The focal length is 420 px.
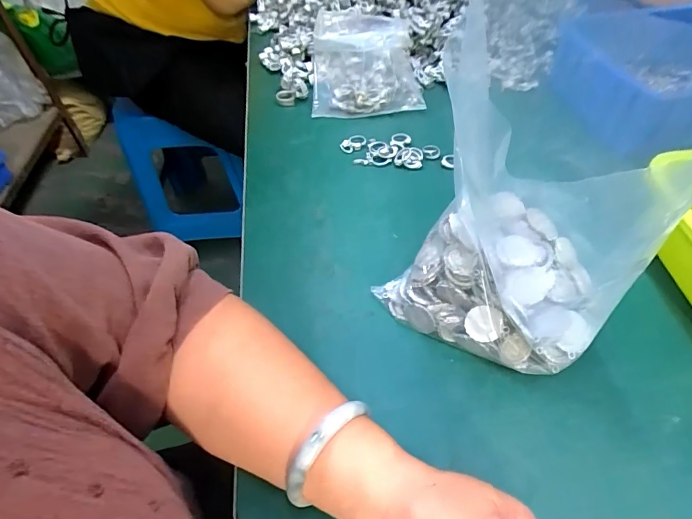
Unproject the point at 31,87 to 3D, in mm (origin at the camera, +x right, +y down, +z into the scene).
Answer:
(-1018, -558, 1497)

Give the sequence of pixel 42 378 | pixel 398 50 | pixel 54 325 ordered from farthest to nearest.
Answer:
pixel 398 50 > pixel 54 325 > pixel 42 378

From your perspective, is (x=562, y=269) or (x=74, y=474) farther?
(x=562, y=269)

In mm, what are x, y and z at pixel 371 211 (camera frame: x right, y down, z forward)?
(29, -50, 443)

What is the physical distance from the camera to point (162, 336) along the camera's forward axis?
0.841ft

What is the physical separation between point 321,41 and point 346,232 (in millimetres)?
272

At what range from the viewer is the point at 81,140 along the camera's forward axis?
1713 mm

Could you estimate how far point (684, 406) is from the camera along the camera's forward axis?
0.289 m

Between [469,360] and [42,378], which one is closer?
[42,378]

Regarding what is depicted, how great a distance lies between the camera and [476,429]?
291 mm

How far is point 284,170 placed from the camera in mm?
490

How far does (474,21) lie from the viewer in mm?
617

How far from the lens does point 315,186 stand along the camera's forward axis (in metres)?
0.465

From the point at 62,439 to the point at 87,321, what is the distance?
0.198 feet

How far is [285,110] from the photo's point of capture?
0.570 metres

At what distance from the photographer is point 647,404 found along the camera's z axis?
29.4 centimetres

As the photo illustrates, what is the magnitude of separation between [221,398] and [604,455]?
10.37 inches

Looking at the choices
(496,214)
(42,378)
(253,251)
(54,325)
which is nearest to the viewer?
(42,378)

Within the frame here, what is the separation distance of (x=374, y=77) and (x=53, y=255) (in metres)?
0.473

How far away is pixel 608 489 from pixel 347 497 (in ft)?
0.603

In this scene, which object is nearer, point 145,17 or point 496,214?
point 496,214

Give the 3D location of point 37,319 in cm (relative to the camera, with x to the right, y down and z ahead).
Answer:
(-13.6, 2.7, 19.9)

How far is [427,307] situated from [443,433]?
95 mm
